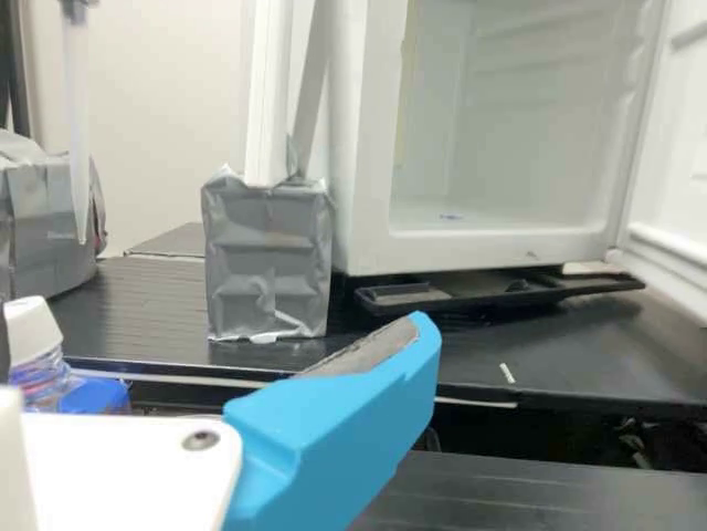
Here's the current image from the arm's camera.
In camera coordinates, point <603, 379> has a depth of 31.7cm.
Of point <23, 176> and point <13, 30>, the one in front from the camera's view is point <23, 176>.
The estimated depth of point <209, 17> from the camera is 108.3cm.
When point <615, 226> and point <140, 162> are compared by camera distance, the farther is point <140, 162>.
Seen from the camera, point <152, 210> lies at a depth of 119.2cm.
